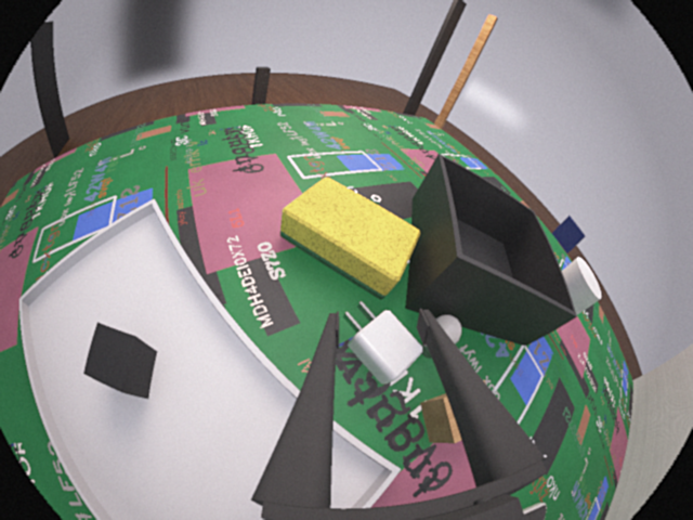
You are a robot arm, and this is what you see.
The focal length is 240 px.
The gripper must shift which way to line up with the bin seen at (491, 243), left or right?
Right.
Work out how much the end effector should move sideways and vertically to point at the tray seen at (191, 392). Answer in millimetres.
Left 105 millimeters, down 18 millimeters.
How far are the tips of the gripper jaws from the bulb in millimetres?
54 millimeters.
Which direction and how far sideways to align the fingertips with the sponge seen at (350, 235) in millimetres?
Left 17 millimeters.
